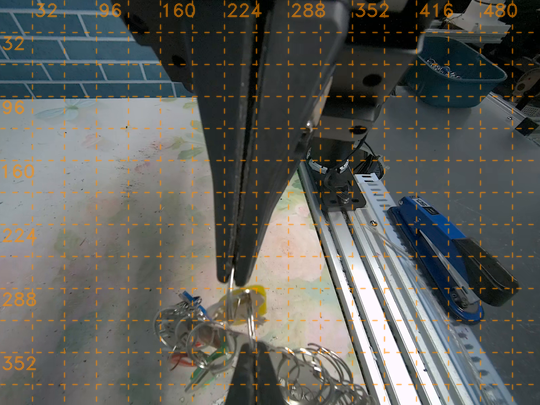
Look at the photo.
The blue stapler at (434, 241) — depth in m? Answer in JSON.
{"estimate_m": 0.292}

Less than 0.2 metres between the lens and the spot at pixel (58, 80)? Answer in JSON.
{"estimate": false}

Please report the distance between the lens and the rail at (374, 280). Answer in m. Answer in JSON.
{"estimate_m": 0.290}

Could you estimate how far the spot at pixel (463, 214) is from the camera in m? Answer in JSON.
{"estimate_m": 0.378}

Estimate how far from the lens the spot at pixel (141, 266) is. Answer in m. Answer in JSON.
{"estimate_m": 0.263}

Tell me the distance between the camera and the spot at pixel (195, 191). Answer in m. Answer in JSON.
{"estimate_m": 0.350}

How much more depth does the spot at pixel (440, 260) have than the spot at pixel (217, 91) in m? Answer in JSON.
{"estimate_m": 0.232}

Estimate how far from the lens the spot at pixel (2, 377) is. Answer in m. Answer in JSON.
{"estimate_m": 0.179}

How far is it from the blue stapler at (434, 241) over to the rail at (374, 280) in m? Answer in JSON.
{"estimate_m": 0.084}

